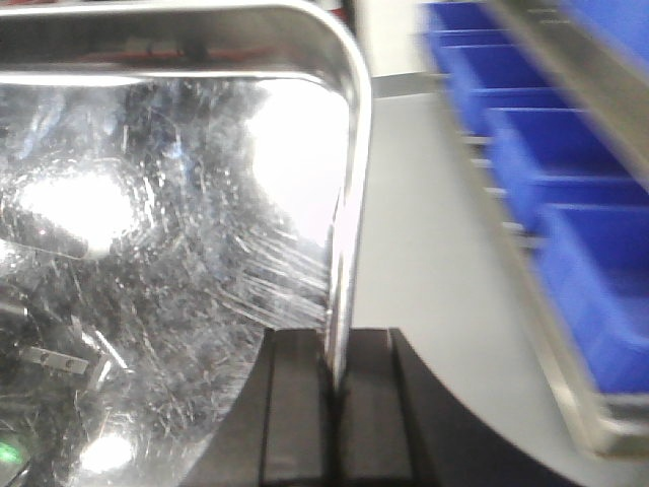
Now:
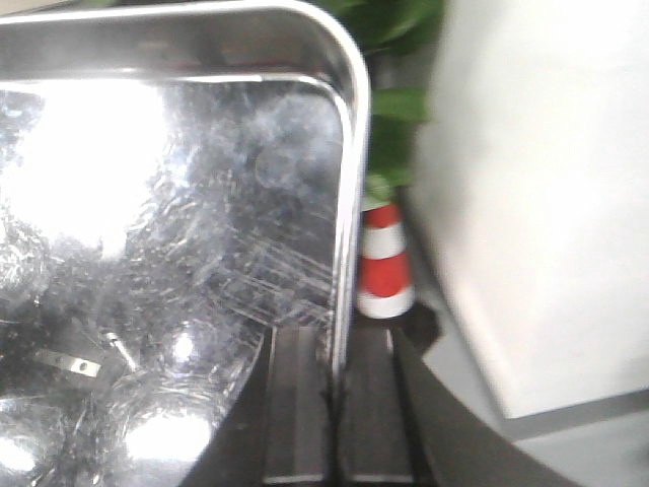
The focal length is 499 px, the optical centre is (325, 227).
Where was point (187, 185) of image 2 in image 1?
[183, 182]
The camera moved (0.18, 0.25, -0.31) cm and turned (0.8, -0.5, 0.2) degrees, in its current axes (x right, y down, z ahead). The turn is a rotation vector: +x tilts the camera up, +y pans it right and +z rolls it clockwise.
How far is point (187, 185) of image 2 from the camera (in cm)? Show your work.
Same point in image 1: (183, 182)
Lens distortion: small
Corrected for the turn = (183, 182) rotated by (-0.8, 0.5, -0.2) degrees = (188, 190)
Disparity in y = 190 - 185 = 5 px, too small to triangulate
Estimated depth ~ 15.8 cm
